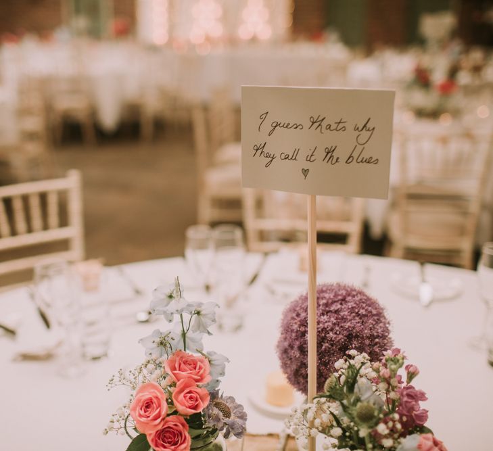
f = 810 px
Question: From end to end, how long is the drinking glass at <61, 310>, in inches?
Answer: I'd say 7.9in.

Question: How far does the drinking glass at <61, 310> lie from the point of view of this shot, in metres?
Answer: 1.359m, roughly.

